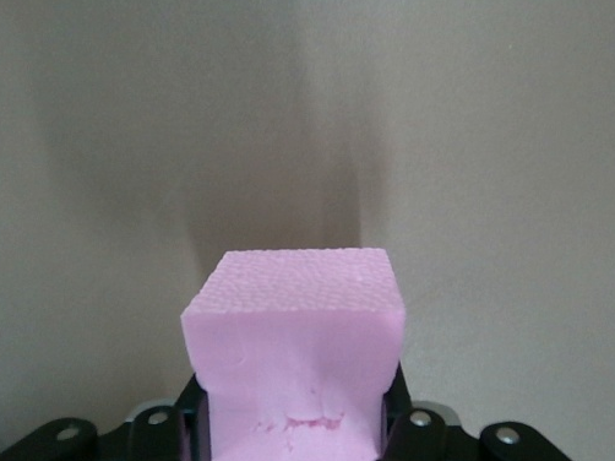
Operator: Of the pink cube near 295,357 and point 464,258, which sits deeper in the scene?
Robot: point 464,258
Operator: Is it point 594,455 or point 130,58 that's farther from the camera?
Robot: point 594,455
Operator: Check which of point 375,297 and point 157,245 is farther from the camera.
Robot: point 157,245
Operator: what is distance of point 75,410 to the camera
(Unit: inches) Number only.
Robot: 9.1
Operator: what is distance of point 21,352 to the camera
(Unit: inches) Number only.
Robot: 8.9
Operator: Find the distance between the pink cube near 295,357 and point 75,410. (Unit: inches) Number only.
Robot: 6.3
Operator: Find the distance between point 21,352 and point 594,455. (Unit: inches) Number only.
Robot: 11.0
